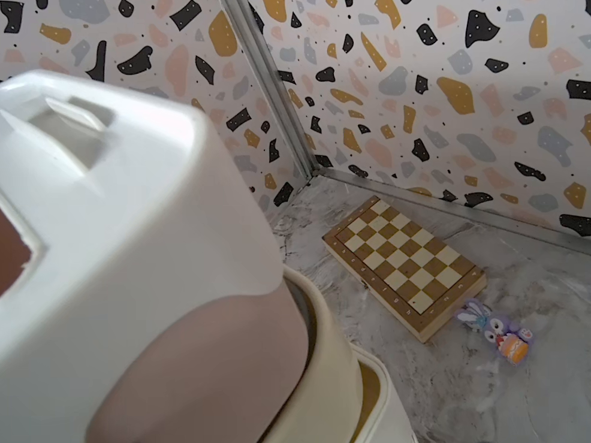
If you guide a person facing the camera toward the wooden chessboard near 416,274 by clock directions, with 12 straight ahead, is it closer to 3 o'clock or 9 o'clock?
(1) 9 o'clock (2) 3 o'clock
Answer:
(1) 9 o'clock
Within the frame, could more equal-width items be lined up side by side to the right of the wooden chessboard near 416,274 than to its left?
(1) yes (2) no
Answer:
(2) no
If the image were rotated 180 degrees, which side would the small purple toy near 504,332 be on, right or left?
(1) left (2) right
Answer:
(1) left
